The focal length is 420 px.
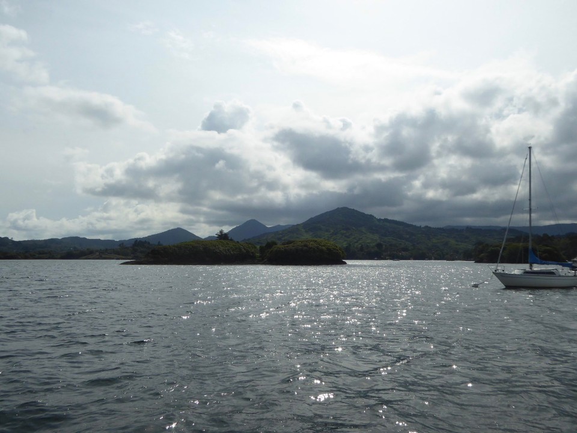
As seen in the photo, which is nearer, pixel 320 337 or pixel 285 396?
pixel 285 396

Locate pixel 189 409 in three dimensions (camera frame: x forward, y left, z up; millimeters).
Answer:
(13828, 3276, -6403)

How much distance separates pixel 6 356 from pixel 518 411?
74.0 feet

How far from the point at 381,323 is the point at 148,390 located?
65.3ft

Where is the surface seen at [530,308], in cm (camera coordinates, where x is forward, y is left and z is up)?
(4228, -2451, -929)

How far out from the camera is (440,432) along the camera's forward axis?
12328mm

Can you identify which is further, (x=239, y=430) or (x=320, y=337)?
(x=320, y=337)

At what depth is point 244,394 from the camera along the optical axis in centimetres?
1538

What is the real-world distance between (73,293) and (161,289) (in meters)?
11.7

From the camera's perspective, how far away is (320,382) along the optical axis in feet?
55.4

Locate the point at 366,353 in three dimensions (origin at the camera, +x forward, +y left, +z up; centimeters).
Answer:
(2161, -403, -711)

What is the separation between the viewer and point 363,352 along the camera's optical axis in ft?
71.7

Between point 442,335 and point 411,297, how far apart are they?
26748 mm

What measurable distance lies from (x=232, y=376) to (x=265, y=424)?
5141mm

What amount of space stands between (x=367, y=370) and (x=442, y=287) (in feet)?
193

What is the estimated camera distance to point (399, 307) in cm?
4219

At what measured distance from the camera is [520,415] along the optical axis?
44.9ft

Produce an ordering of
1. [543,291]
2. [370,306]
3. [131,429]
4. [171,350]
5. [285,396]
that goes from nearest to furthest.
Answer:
[131,429], [285,396], [171,350], [370,306], [543,291]

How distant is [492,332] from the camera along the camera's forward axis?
28047 millimetres

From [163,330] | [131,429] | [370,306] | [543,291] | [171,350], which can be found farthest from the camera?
[543,291]

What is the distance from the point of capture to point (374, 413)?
13.7m

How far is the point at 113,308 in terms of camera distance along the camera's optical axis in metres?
39.3

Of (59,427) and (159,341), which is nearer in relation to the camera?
(59,427)
